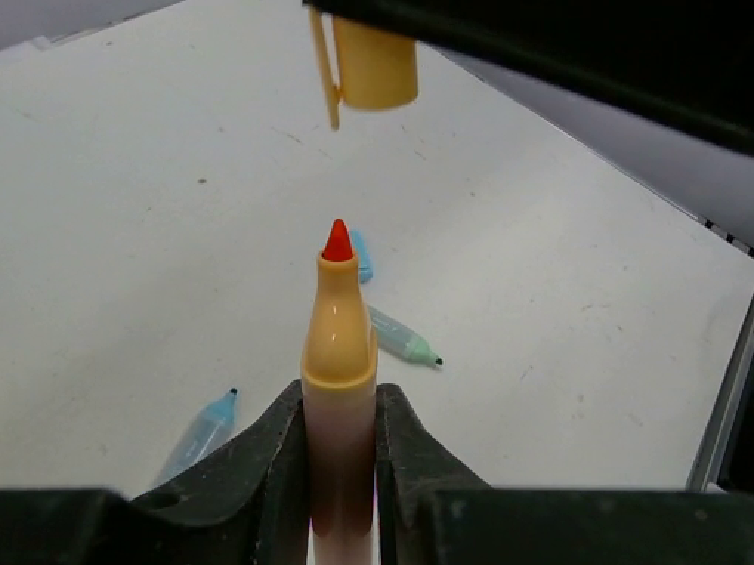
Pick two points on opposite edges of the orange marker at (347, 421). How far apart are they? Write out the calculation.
True size ≈ 1.3 cm
Endpoints: (305, 421), (373, 421)
Size in pixels = 373 - 305 = 68 px
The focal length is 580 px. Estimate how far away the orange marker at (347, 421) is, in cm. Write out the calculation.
Depth = focal length * true size / size in pixels = 580 * 1.3 / 68 = 11.1 cm
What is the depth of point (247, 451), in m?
0.097
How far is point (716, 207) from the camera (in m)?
0.707
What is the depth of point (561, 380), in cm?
49.3
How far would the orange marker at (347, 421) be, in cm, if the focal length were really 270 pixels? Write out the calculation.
Depth = focal length * true size / size in pixels = 270 * 1.3 / 68 = 5.2 cm
